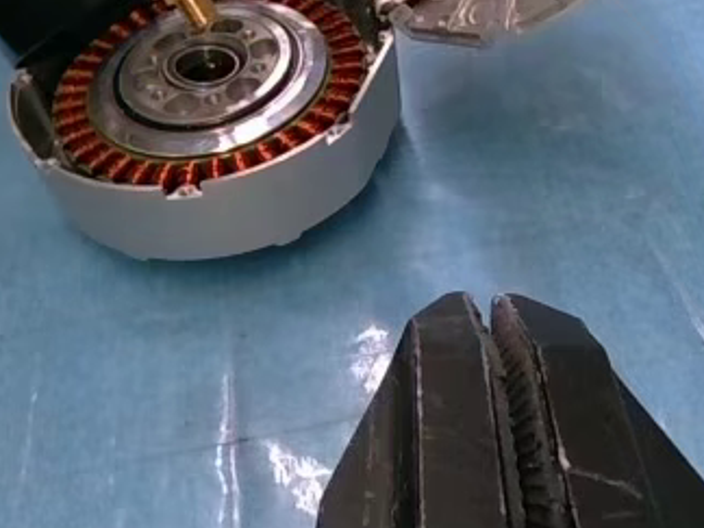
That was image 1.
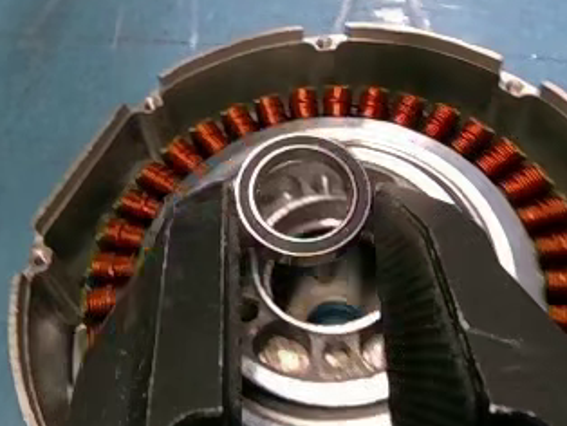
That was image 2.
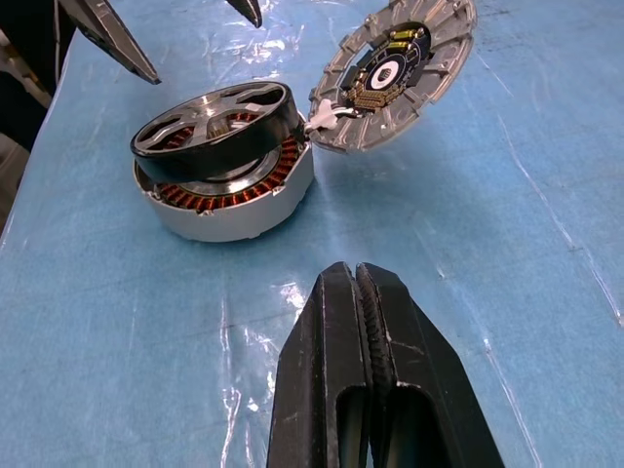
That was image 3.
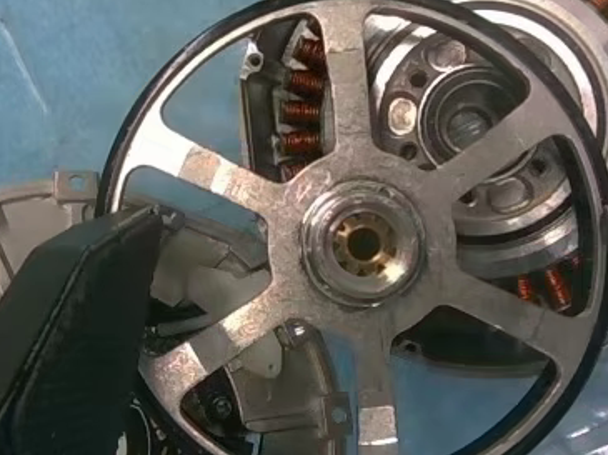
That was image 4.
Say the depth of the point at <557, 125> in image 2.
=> Roughly 11.7cm.
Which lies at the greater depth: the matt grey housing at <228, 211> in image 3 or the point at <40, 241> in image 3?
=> The point at <40, 241> in image 3, it's more distant.
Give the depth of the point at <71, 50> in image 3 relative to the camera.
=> That's 34.9cm.
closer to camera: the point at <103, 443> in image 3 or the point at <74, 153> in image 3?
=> It looks like the point at <103, 443> in image 3 is nearer.
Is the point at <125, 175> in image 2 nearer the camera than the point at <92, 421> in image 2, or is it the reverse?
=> Looks like the point at <92, 421> in image 2.
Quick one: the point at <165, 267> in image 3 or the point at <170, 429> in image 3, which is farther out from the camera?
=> Probably the point at <165, 267> in image 3.
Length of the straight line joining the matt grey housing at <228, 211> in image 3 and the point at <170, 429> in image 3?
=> Estimated: 9.4cm.
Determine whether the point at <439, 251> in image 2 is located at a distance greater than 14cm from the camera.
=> Nope.
